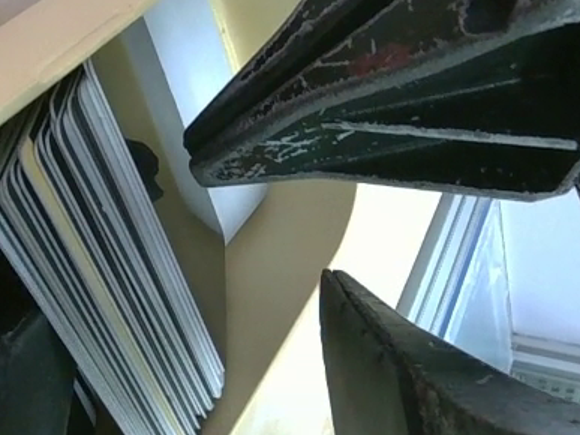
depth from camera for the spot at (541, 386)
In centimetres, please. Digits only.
72.5
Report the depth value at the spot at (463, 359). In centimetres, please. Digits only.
9.9
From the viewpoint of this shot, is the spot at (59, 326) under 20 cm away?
Yes.
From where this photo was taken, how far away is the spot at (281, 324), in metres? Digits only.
0.184
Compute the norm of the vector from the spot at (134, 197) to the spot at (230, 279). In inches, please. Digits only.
2.9
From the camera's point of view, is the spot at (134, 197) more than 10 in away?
No.
